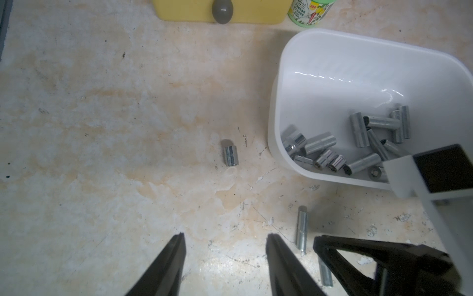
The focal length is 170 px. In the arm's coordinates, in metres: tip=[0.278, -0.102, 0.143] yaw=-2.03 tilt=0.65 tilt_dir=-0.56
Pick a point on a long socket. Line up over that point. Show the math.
Long socket: at (372, 159)
Where the gripper would land: (222, 206)
Offset right in the picture ≈ 0.210 m
Offset up in the picture ≈ 0.060 m
Picture right, in the arm's axes = (cos(yaw), sin(yaw)) = (cos(-2.03), sin(-2.03)) = (-0.443, -0.896)
Picture up, in the arm's axes = (-sin(yaw), cos(yaw)) = (0.896, -0.443)
Move = offset right × picture right + offset up × picture up = 0.210 × (-0.443, -0.896) + 0.060 × (0.896, -0.443) = (-0.039, -0.215) m
Goal = tip + move = (0.278, -0.102) + (-0.039, -0.215) = (0.239, -0.317) m
Distance to move = √((-0.039)² + (-0.215)²) = 0.219 m
Lined up to begin with (within 0.02 m)? 0.219 ≥ 0.02, so no
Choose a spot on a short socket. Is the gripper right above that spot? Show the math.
Short socket: at (339, 161)
Where the gripper would land: (222, 206)
Offset right in the picture ≈ 0.162 m
Offset up in the picture ≈ 0.057 m
Picture right, in the arm's axes = (cos(yaw), sin(yaw)) = (cos(-2.03), sin(-2.03)) = (-0.443, -0.896)
Picture up, in the arm's axes = (-sin(yaw), cos(yaw)) = (0.896, -0.443)
Move = offset right × picture right + offset up × picture up = 0.162 × (-0.443, -0.896) + 0.057 × (0.896, -0.443) = (-0.021, -0.170) m
Goal = tip + move = (0.278, -0.102) + (-0.021, -0.170) = (0.257, -0.272) m
Distance to move = √((-0.021)² + (-0.170)²) = 0.171 m
Lined up (within 0.02 m)? 0.171 ≥ 0.02, so no
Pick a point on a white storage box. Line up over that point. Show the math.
White storage box: at (344, 74)
Where the gripper would land: (222, 206)
Offset right in the picture ≈ 0.182 m
Offset up in the picture ≈ 0.180 m
Picture right, in the arm's axes = (cos(yaw), sin(yaw)) = (cos(-2.03), sin(-2.03)) = (-0.443, -0.896)
Picture up, in the arm's axes = (-sin(yaw), cos(yaw)) = (0.896, -0.443)
Move = offset right × picture right + offset up × picture up = 0.182 × (-0.443, -0.896) + 0.180 × (0.896, -0.443) = (0.081, -0.243) m
Goal = tip + move = (0.278, -0.102) + (0.081, -0.243) = (0.359, -0.345) m
Distance to move = √(0.081² + (-0.243)²) = 0.256 m
Lined up to begin with (within 0.02 m)? 0.256 ≥ 0.02, so no
